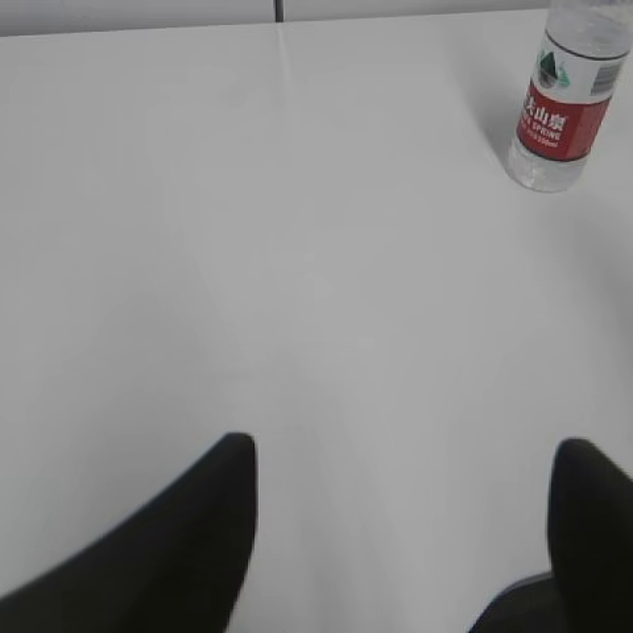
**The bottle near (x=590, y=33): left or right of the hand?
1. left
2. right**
2

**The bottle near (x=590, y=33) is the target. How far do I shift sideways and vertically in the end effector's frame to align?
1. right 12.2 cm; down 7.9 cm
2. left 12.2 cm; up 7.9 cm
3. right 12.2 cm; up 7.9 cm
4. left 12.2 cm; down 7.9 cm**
3

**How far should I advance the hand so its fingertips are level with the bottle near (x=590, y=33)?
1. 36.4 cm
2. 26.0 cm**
1

